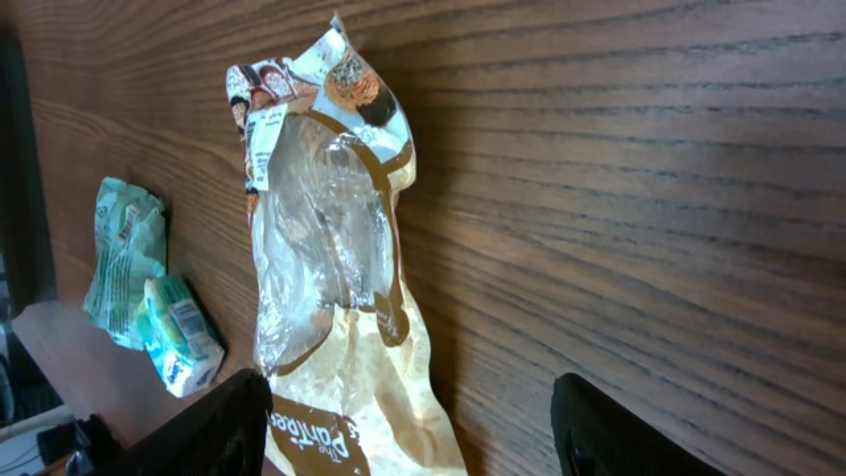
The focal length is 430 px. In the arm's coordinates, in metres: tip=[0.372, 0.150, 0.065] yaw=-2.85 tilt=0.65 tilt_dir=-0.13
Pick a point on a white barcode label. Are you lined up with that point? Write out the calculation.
White barcode label: at (266, 120)
Spot straight below the gripper: (537, 303)
Offset right in the picture ≈ -0.120 m
Offset up in the picture ≈ 0.067 m
Picture right, in the arm's axes = (cos(yaw), sin(yaw)) = (cos(-2.85), sin(-2.85)) = (-0.958, -0.287)
Picture up, in the arm's axes = (-sin(yaw), cos(yaw)) = (0.287, -0.958)
Move = offset right × picture right + offset up × picture up = -0.120 × (-0.958, -0.287) + 0.067 × (0.287, -0.958) = (0.134, -0.030) m
Goal = tip + move = (0.372, 0.150) + (0.134, -0.030) = (0.506, 0.120) m
Length of the move = √(0.134² + (-0.030)²) = 0.137 m
Lined up (within 0.02 m)? 0.137 ≥ 0.02, so no
